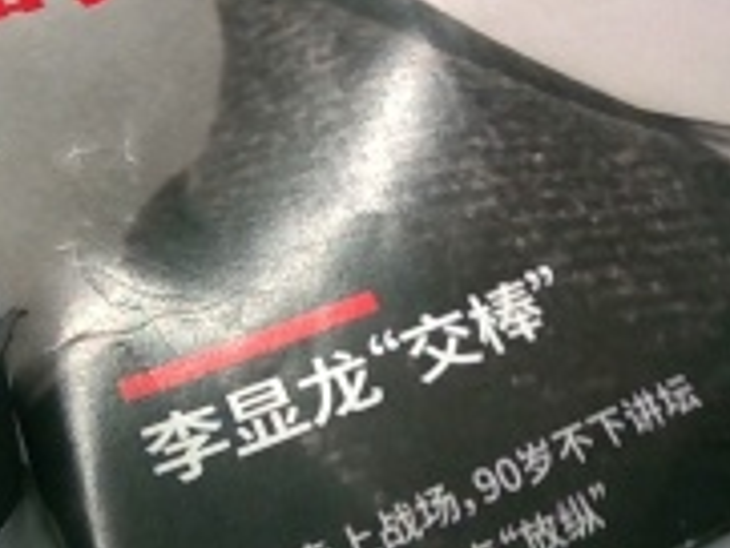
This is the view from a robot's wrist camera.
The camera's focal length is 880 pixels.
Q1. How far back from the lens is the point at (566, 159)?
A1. Approx. 4.8 inches

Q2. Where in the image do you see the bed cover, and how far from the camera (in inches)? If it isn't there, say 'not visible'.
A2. not visible

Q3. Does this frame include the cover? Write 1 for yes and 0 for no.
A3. 1

